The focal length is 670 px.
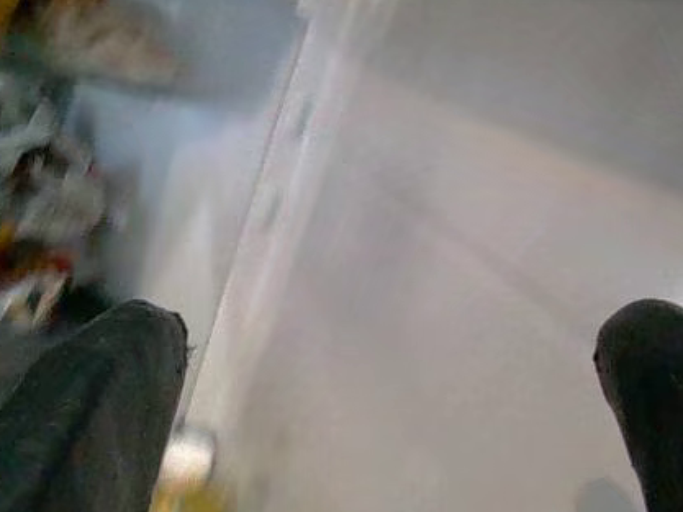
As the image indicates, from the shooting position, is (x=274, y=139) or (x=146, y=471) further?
(x=274, y=139)

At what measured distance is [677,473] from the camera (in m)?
0.079

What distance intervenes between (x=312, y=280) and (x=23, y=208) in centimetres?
31.6

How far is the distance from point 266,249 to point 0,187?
27.8 cm

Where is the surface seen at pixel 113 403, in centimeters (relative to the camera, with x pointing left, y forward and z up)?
(2.4, 7.0, -1.6)

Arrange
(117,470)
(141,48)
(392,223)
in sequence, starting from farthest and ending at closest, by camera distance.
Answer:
(141,48) → (392,223) → (117,470)

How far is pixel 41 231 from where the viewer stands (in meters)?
0.643

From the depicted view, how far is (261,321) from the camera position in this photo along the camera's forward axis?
21.15 inches

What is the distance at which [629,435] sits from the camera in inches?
3.45

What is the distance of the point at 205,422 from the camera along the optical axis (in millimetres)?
584

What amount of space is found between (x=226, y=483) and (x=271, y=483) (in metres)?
0.060

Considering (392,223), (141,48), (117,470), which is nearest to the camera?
(117,470)

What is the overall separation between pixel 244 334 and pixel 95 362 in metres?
0.488

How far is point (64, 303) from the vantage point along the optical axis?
65.7 centimetres

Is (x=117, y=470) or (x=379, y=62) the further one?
(x=379, y=62)

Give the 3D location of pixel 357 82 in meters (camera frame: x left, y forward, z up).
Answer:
(-0.011, 0.475, 0.122)

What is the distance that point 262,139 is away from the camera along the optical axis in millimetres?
555

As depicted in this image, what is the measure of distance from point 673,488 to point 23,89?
2.366 ft

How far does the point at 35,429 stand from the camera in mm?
61

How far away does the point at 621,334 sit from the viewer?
0.092m

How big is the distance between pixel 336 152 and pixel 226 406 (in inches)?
9.45

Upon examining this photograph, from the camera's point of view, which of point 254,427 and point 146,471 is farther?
point 254,427

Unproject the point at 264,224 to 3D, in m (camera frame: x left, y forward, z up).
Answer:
(0.062, 0.539, 0.024)
